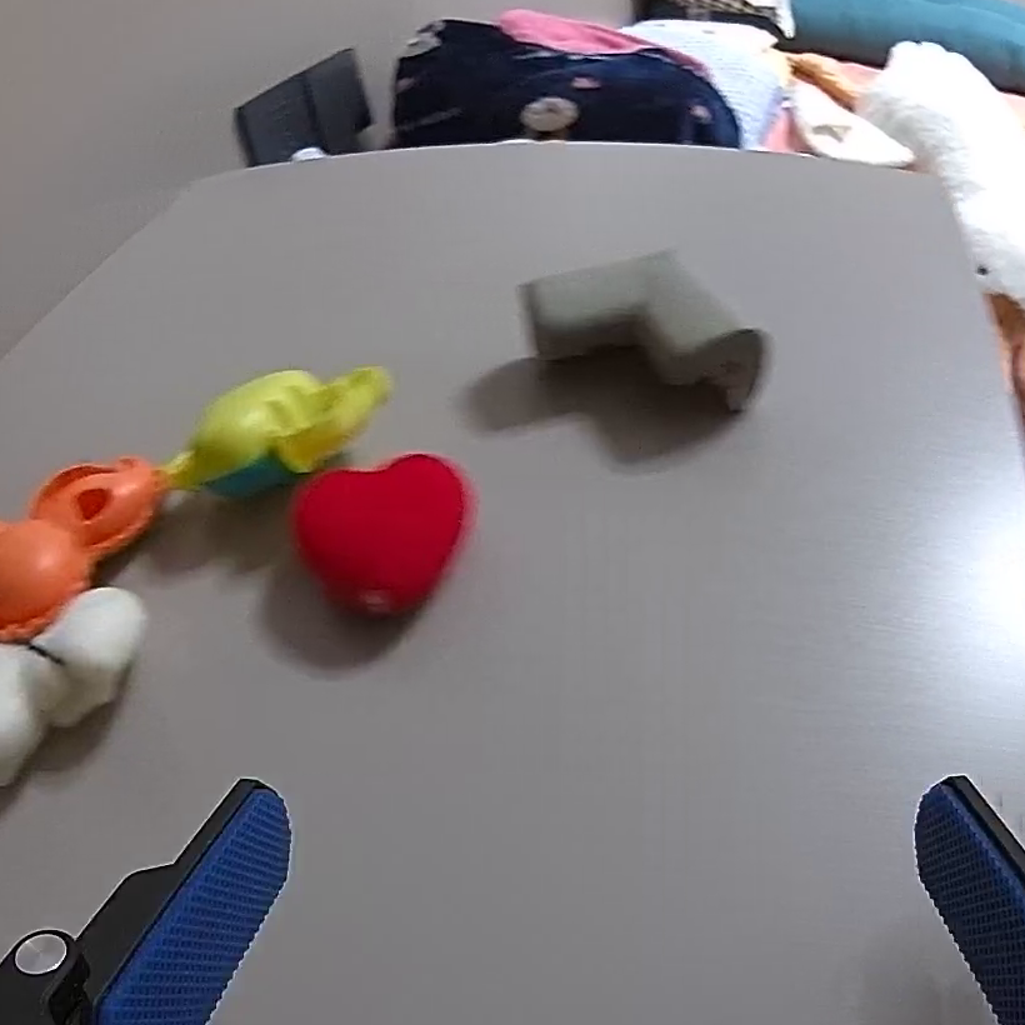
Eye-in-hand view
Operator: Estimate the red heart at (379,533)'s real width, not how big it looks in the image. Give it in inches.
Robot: Best guess: 2 inches.
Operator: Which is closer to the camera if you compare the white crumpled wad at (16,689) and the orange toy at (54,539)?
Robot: The white crumpled wad.
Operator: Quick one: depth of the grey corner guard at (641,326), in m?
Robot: It's roughly 0.22 metres from the lens.
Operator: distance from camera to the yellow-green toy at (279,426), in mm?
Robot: Around 207 millimetres.
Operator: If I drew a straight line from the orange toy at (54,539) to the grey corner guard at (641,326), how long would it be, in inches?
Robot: Around 8 inches.
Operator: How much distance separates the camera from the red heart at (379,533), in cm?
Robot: 18 centimetres, roughly.
